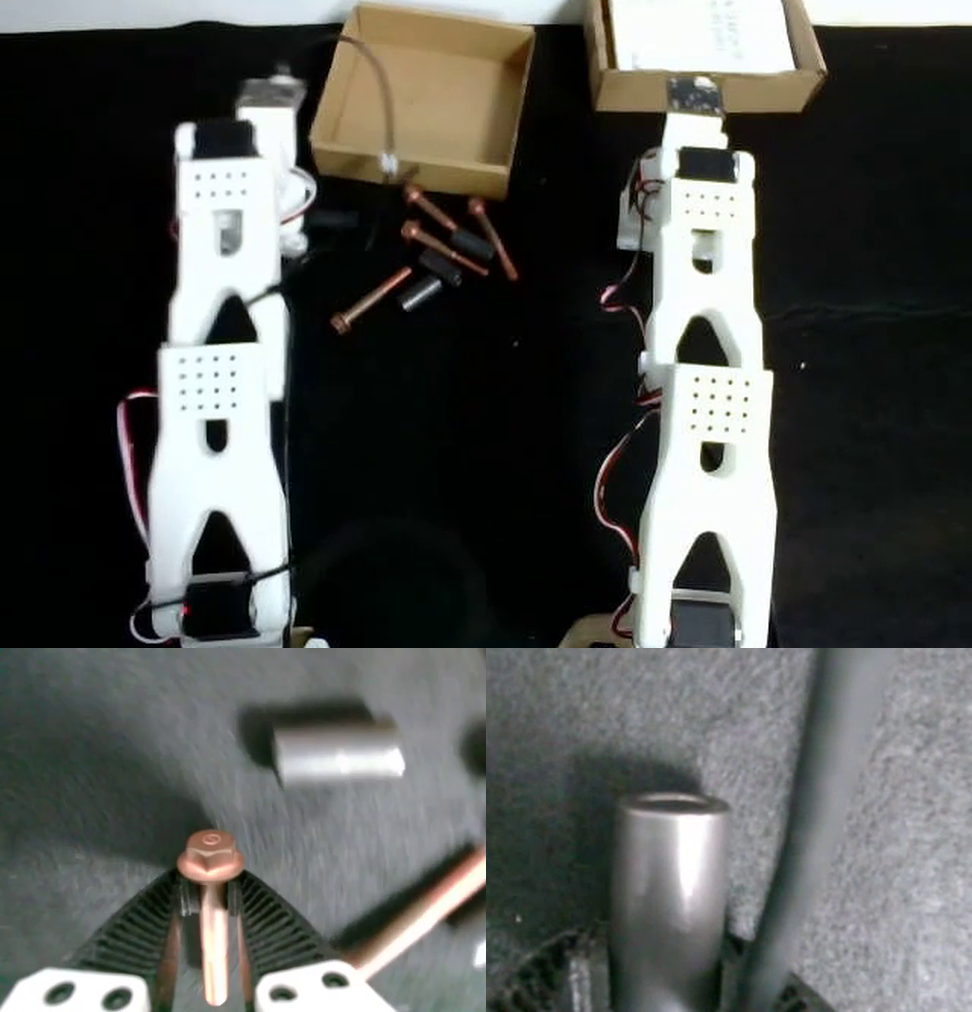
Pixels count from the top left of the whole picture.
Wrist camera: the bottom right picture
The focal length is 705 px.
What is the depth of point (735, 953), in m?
0.14
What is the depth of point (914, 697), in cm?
16.7
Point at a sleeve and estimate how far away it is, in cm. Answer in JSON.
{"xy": [668, 893], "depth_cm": 12.5}
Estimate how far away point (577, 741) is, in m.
0.17
